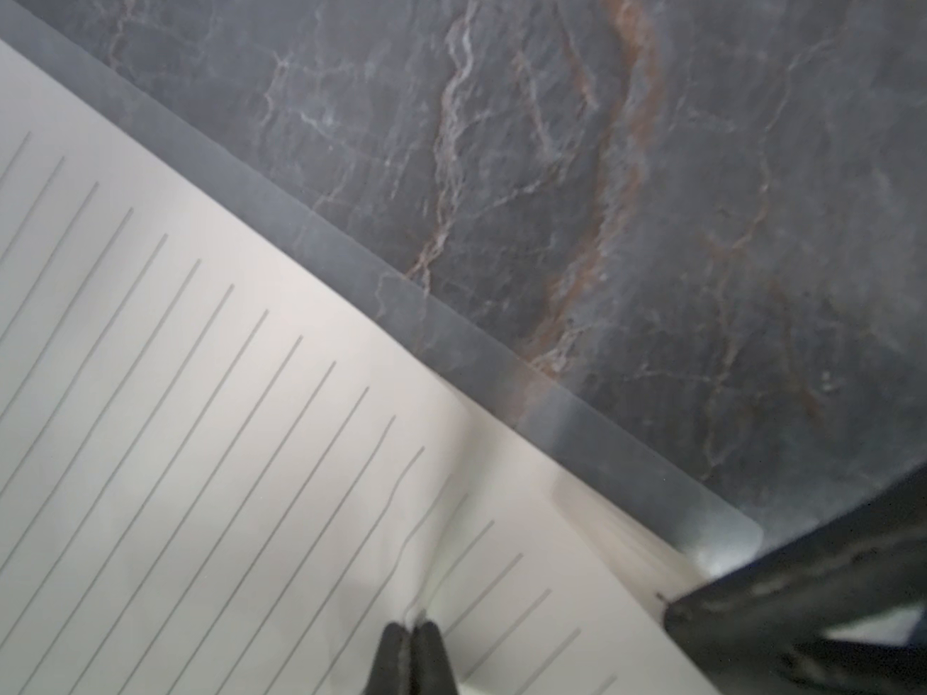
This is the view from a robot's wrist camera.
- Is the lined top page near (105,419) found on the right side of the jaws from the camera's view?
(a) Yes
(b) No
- (b) No
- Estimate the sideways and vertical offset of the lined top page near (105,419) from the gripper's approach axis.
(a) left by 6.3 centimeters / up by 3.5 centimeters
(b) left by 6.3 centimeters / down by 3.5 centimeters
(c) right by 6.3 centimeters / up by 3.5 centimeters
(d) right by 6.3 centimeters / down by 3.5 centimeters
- (a) left by 6.3 centimeters / up by 3.5 centimeters
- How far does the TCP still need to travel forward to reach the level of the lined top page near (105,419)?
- 2.1 centimeters
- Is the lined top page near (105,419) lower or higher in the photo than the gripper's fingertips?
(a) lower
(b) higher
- (b) higher
